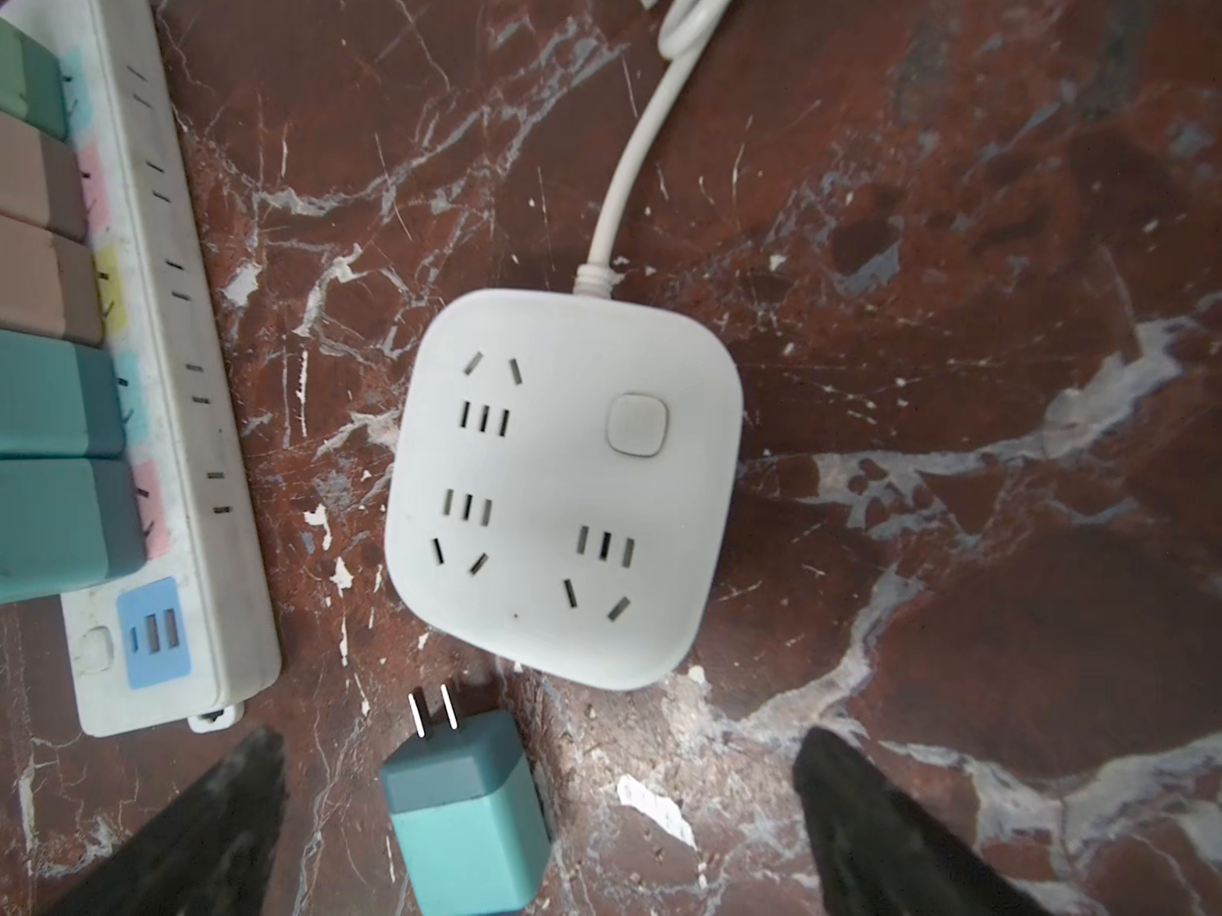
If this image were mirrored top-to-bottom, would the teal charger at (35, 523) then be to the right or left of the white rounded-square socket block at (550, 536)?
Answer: left
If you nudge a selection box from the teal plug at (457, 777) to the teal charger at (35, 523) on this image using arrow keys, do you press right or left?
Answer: left
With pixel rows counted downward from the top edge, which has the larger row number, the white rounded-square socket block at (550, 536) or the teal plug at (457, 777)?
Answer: the teal plug
